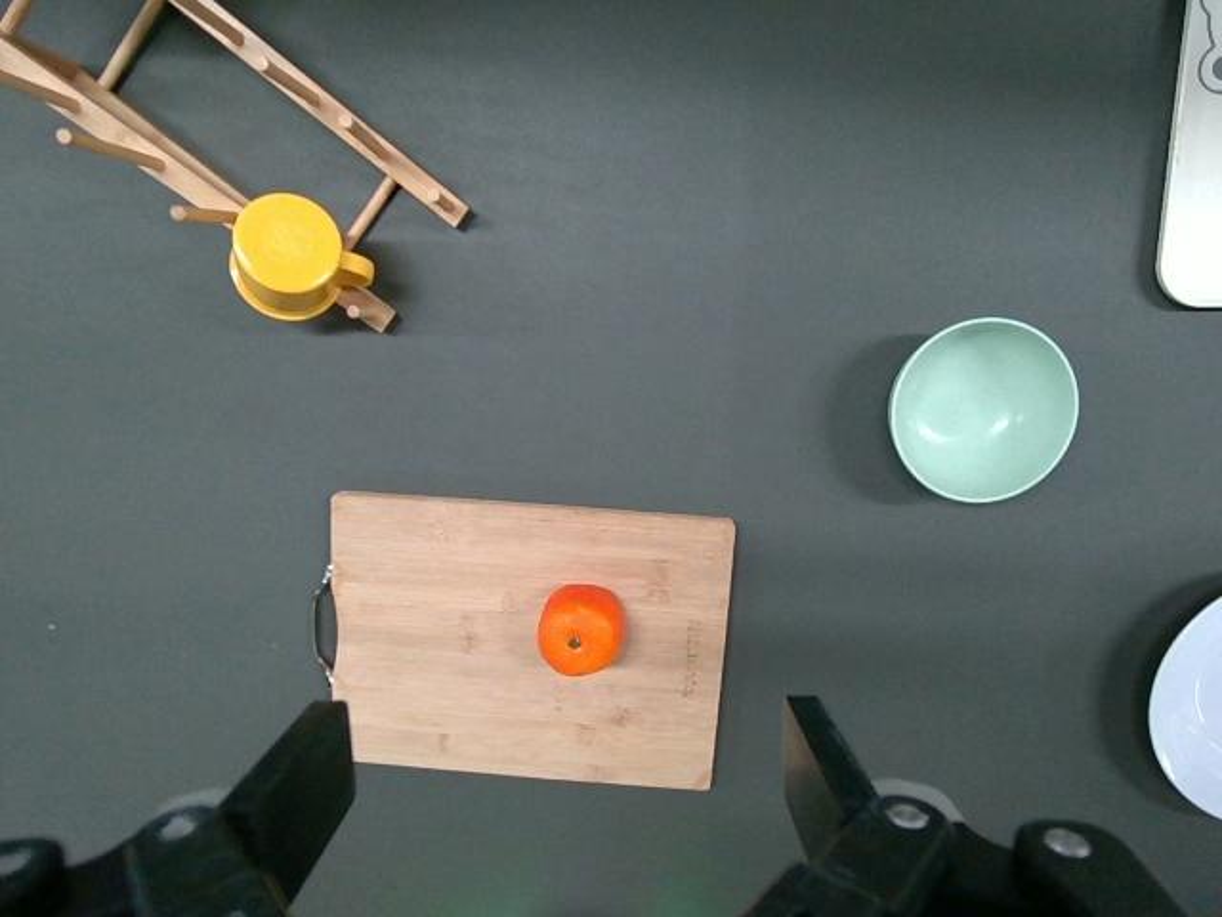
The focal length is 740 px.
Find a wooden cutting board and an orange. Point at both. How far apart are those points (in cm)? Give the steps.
Wooden cutting board: at (443, 583), depth ≈ 61.6 cm
Orange: at (583, 616), depth ≈ 55.6 cm
Difference across the image ≈ 12.0 cm
Depth difference = 61.6 - 55.6 = 6.0 cm
Total distance = sqrt(difference across the image^2 + depth difference^2) = sqrt(12.0^2 + 6.0^2) = 13.4 cm
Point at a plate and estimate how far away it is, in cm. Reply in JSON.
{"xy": [1186, 696], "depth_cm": 59.7}
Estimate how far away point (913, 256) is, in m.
0.570
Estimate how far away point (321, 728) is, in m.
0.137
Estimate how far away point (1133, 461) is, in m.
0.589
